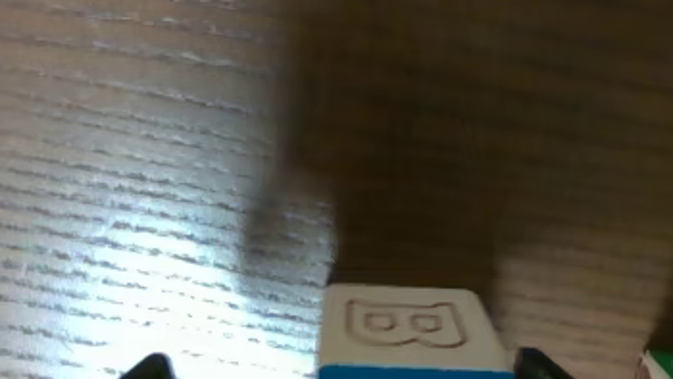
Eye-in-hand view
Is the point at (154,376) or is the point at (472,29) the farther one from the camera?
The point at (472,29).
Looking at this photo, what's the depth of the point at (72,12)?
110mm.
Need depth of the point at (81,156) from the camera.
115mm.
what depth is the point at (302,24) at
109mm.
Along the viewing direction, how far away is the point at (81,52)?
111mm.
